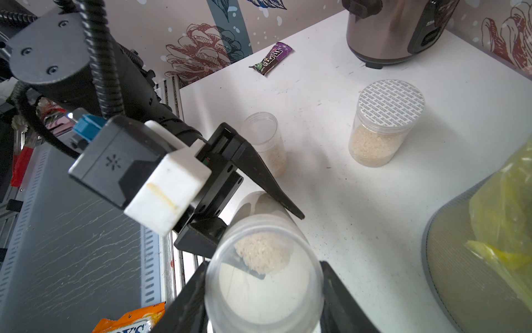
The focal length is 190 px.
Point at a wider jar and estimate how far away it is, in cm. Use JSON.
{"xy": [390, 105], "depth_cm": 26.5}
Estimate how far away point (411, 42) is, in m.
0.38
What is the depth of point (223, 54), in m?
0.64
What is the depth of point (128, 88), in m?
0.14
